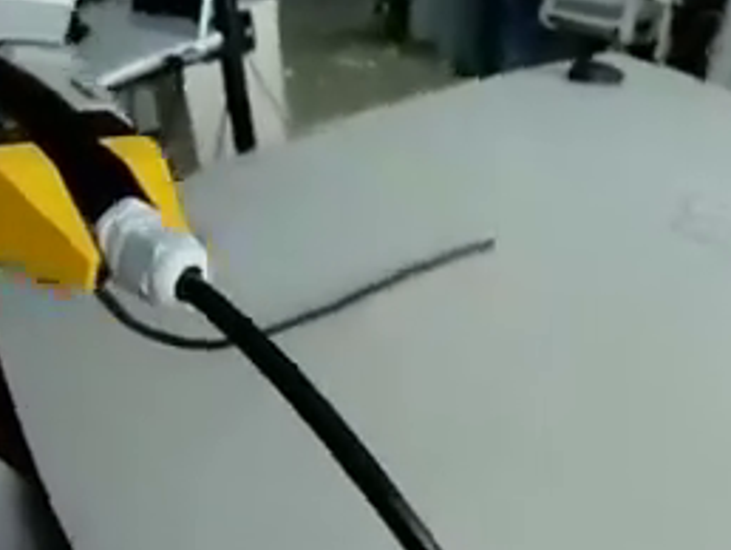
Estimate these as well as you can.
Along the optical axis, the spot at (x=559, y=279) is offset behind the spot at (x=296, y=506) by 15.7 cm.
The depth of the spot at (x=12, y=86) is 17.5 cm.
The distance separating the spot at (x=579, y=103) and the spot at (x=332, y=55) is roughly 345.6 cm.
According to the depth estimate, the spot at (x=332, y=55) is 401.0 cm from the camera.
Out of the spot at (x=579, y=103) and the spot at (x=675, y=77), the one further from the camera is the spot at (x=675, y=77).
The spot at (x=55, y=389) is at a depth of 40.3 cm.
